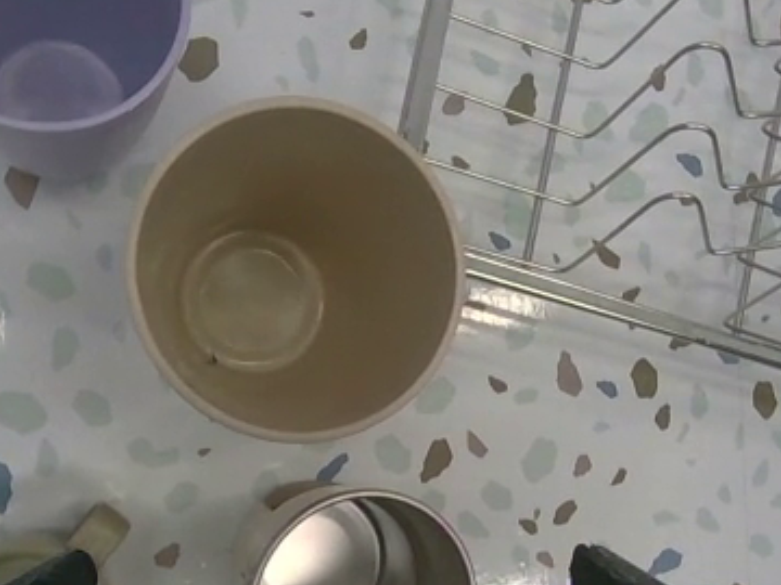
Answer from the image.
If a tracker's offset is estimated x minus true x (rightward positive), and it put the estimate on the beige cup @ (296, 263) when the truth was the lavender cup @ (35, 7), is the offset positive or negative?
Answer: positive
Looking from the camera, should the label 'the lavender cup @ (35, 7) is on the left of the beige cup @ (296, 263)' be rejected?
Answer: no
